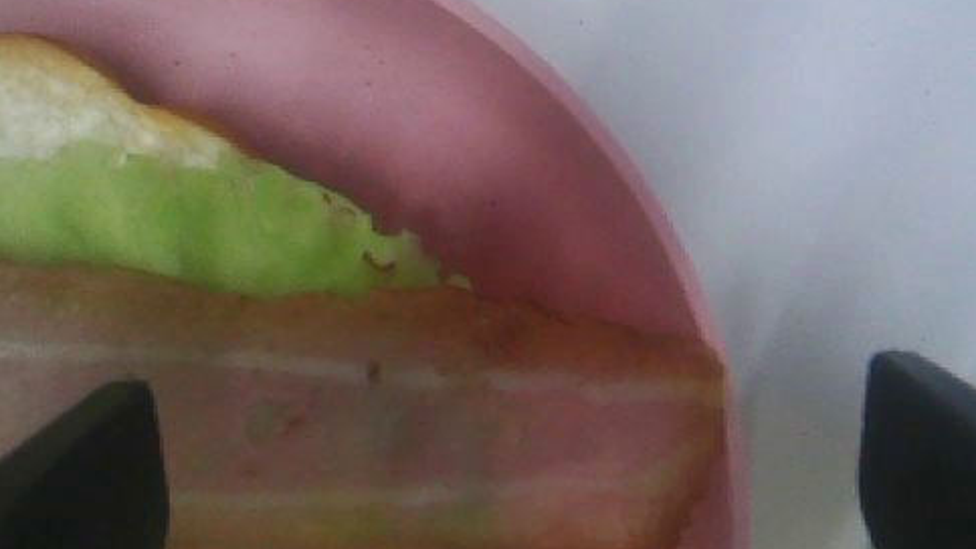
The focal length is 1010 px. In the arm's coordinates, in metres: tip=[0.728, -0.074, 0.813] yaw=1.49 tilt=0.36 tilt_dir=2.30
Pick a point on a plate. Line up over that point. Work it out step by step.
Plate: pixel (237, 11)
Spot straight below the gripper: (429, 347)
Offset right in the image ≈ -0.027 m
Offset up in the image ≈ 0.053 m
Image right, in the arm's axes = (cos(yaw), sin(yaw)) = (cos(1.49), sin(1.49)) = (0.081, 0.997)
Image up, in the arm's axes = (-sin(yaw), cos(yaw)) = (-0.997, 0.081)
Move = offset right × image right + offset up × image up = -0.027 × (0.081, 0.997) + 0.053 × (-0.997, 0.081) = (-0.055, -0.023) m
Target = tip + move = (0.728, -0.074) + (-0.055, -0.023) = (0.673, -0.097) m
Distance to move = √((-0.055)² + (-0.023)²) = 0.060 m
Lined up to begin with (within 0.02 m)? 0.060 ≥ 0.02, so no
